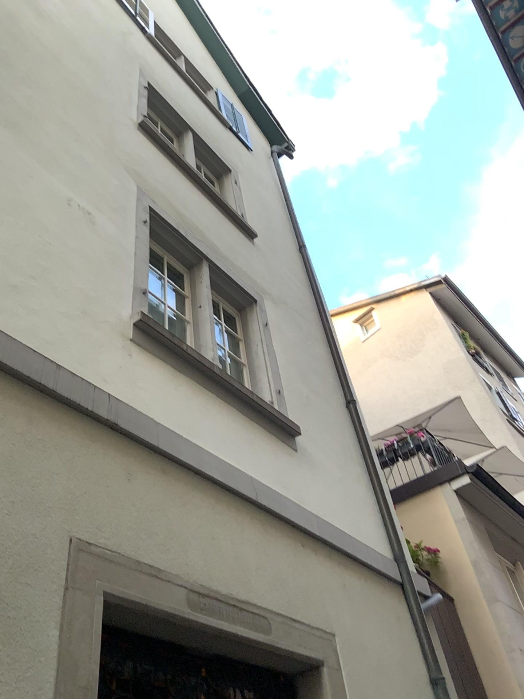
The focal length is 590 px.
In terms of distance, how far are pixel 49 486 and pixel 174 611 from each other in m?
0.83

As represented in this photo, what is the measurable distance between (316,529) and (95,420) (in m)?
1.91

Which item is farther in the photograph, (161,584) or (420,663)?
(420,663)

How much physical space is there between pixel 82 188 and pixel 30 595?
2833mm

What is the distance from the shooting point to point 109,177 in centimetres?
452

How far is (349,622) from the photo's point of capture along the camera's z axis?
3.87 metres

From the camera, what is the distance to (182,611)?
8.91 feet

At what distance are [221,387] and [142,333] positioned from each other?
79 centimetres

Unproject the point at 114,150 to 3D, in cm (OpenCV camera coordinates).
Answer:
(-123, -164, 486)

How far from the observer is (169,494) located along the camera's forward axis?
10.1 feet

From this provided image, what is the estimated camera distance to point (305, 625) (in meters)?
3.44

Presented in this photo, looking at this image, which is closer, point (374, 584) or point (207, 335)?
point (374, 584)

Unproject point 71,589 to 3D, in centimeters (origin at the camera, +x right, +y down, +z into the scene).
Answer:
(-75, 94, 228)

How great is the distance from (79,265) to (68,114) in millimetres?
1621

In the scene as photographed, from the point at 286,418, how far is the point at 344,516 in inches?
39.8

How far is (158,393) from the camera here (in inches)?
139

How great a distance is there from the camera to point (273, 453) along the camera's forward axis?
4.38 m

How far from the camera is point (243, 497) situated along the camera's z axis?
3.60 meters

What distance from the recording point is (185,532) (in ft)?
9.86

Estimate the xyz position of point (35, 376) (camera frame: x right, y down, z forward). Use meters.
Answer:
(-1.04, 0.13, 2.67)
